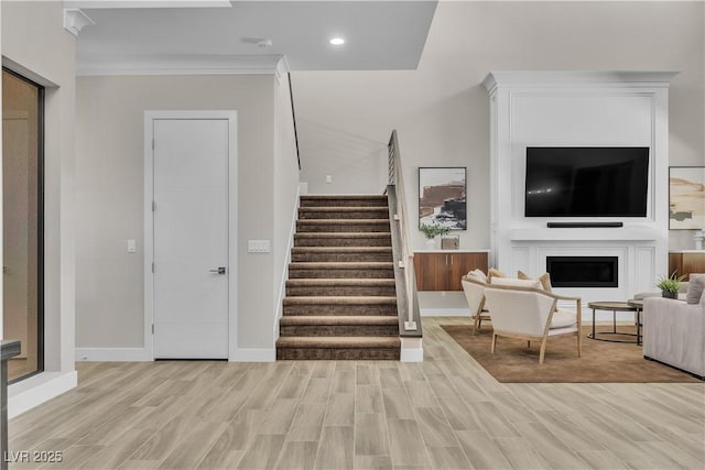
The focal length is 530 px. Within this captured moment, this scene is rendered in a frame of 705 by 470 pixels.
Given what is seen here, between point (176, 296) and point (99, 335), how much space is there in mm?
897

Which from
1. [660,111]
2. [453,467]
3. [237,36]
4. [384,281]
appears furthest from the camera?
[660,111]

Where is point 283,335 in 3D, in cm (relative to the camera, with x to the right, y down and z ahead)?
(-75, 109, 574)

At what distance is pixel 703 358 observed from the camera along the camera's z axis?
14.9 feet

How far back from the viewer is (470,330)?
7219 mm

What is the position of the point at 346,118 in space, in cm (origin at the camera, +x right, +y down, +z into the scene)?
(-10, -200, 907)

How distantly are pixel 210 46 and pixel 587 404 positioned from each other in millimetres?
4511

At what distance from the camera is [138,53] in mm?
5238

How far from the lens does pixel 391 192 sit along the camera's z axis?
7867 mm

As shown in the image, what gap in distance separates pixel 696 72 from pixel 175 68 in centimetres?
835

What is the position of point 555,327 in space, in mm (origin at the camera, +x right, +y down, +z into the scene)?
(2072, 943, 5391)

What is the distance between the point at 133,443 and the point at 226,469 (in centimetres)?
74

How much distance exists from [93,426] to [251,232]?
2.50m

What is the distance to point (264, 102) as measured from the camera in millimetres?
5480

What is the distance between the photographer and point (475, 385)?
445 centimetres

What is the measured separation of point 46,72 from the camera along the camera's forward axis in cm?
402

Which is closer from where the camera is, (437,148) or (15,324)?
(15,324)

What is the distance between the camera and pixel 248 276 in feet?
18.0

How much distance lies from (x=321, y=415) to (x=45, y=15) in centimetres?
359

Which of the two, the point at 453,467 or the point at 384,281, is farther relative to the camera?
the point at 384,281

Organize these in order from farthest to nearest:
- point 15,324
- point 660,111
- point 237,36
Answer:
point 660,111
point 237,36
point 15,324

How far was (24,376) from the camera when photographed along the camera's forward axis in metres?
4.01
